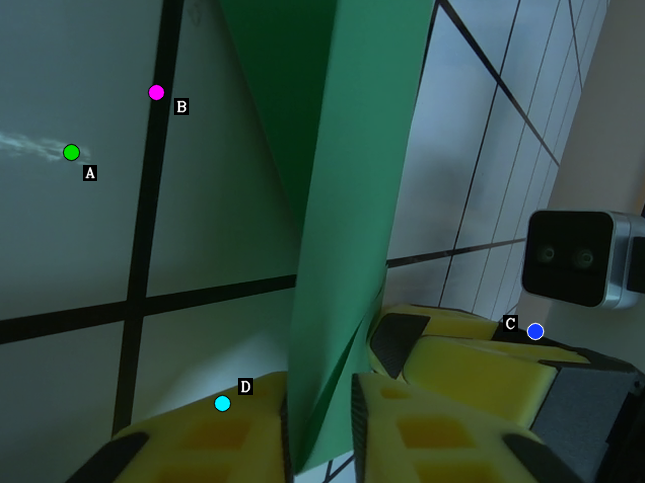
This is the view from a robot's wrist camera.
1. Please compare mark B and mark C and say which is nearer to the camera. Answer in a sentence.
Comparing mark B and mark C, the smaller distance from the camera belongs to mark B.
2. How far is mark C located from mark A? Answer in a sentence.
Measured point to point, mark C and mark A are 69.5 centimeters apart.
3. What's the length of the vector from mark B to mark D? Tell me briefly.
Straight-line distance, mark B to mark D: 5.7 centimeters.
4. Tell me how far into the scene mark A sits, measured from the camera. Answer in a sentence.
The distance between the camera and mark A comes out to 6.0 centimeters.
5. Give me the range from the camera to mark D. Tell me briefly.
Mark D lies at roughly 7.4 centimeters from the camera.
